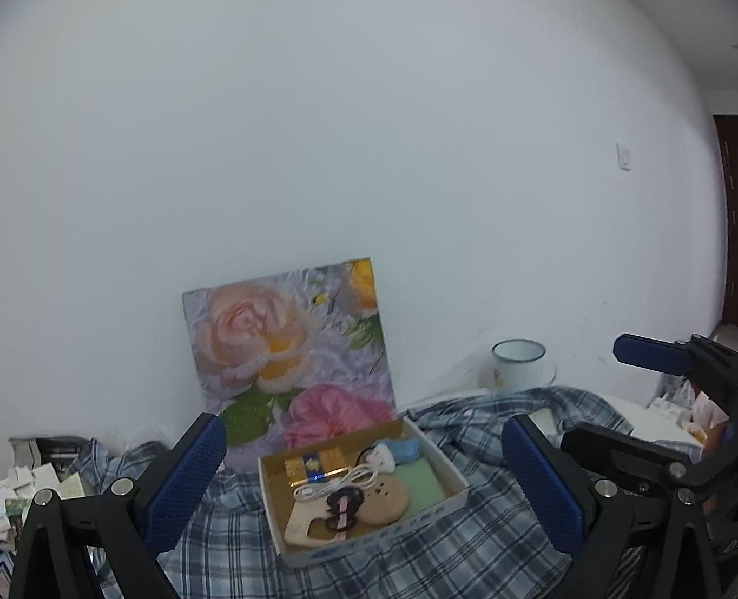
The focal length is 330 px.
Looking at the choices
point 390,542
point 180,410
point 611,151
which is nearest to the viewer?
point 390,542

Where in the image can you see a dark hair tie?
(341,512)

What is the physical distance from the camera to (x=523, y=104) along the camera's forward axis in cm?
57.9

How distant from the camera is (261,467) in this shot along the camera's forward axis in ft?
1.357

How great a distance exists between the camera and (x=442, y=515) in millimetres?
353

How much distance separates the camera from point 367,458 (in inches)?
16.89

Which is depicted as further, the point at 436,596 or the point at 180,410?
the point at 180,410

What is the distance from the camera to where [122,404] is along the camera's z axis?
0.428m

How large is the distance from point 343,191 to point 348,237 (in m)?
0.073

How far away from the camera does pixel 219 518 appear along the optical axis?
1.161ft

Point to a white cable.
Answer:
[344,480]

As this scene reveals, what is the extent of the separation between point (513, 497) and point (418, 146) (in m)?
0.564

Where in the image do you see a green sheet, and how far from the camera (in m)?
(422, 483), 0.410 m

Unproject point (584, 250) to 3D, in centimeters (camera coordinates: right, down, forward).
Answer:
(56.2, -13.6, 73.7)

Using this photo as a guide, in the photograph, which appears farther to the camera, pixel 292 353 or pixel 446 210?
pixel 446 210

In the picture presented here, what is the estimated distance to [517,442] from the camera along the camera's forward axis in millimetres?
97

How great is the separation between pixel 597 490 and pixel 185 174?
1.716 ft

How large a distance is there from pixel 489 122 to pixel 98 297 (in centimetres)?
75.4

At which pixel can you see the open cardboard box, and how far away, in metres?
(366, 542), 0.314 metres

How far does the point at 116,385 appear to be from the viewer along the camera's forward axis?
0.419m

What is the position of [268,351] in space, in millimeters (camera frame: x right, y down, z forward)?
(-146, 74, 468)

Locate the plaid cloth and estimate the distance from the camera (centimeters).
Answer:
(366, 593), 25.8 centimeters

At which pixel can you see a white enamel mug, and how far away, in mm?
(520, 366), 543 mm
